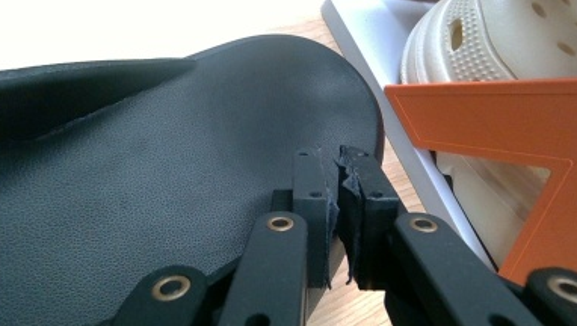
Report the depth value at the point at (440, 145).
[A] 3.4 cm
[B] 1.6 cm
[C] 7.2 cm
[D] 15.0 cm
[D] 15.0 cm
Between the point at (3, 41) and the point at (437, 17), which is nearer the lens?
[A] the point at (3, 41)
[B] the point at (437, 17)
[A] the point at (3, 41)
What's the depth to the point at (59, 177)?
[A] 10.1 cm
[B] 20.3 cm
[A] 10.1 cm
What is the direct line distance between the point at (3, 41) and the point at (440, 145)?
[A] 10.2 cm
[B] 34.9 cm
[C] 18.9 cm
[C] 18.9 cm
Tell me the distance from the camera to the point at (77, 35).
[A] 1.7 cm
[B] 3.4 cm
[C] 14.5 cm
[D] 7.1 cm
[C] 14.5 cm
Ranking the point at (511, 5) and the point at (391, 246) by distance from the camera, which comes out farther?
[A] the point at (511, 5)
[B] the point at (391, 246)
[A] the point at (511, 5)
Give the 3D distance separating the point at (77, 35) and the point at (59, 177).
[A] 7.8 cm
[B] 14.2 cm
[A] 7.8 cm
